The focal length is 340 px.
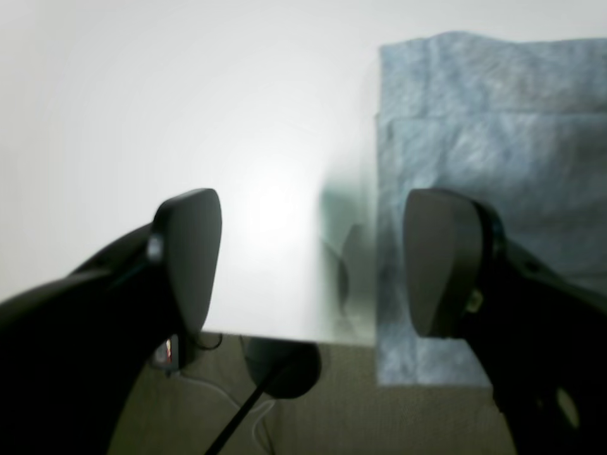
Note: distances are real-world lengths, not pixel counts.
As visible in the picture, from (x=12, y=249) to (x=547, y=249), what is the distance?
15.14 inches

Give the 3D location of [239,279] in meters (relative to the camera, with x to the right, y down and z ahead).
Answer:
(-0.044, 0.036, 0.240)

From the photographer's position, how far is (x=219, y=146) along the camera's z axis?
0.753 feet

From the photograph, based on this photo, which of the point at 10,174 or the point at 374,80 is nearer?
the point at 374,80

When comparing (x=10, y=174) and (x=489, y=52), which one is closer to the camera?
(x=489, y=52)

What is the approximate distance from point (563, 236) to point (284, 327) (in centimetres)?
17.3

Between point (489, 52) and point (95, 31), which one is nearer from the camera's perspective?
point (489, 52)

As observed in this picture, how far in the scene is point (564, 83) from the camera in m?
0.162

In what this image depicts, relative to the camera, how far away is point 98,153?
25.7 centimetres

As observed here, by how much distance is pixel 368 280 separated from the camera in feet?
0.691

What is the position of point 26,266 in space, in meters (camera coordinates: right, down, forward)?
(-0.225, 0.032, 0.292)

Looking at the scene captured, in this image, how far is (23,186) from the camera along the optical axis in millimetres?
280

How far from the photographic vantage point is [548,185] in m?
0.167

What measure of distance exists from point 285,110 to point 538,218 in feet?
0.509

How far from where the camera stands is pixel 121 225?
26.2 cm

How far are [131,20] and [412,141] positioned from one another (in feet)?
0.658

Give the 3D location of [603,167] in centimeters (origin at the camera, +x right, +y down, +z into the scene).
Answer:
(14.8, -3.0, 16.0)

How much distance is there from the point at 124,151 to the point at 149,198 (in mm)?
37

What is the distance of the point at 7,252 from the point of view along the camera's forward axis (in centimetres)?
29.5

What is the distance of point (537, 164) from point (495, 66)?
0.056m

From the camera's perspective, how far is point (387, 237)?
0.649 ft
